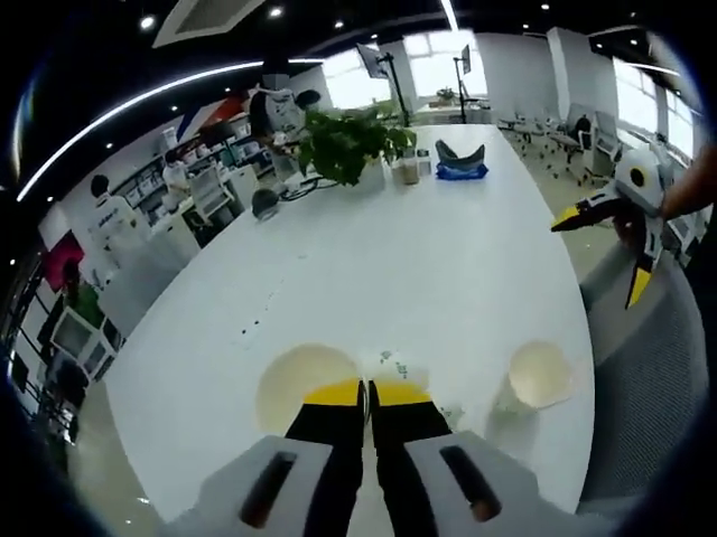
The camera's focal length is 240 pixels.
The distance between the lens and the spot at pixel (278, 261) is 592mm.
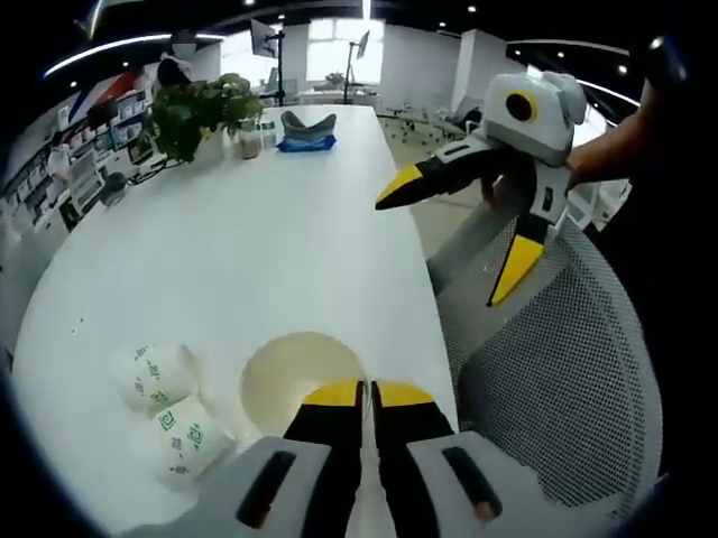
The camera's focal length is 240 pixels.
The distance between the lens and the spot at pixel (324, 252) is 334mm.
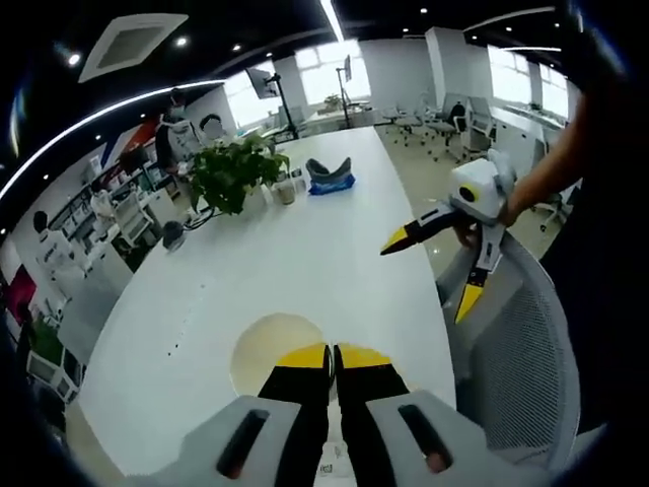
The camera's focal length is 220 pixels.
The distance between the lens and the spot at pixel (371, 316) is 382mm.
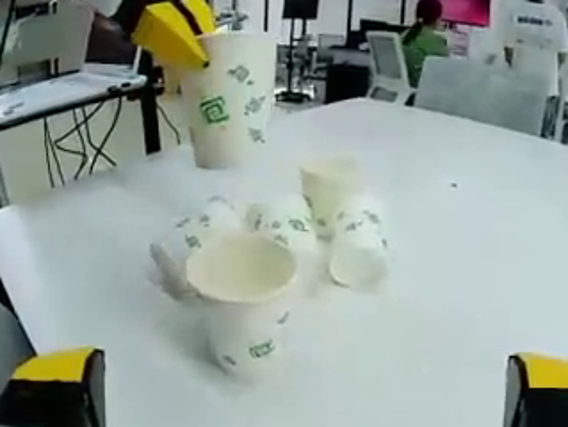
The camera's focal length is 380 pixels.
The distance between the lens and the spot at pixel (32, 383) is 77mm.
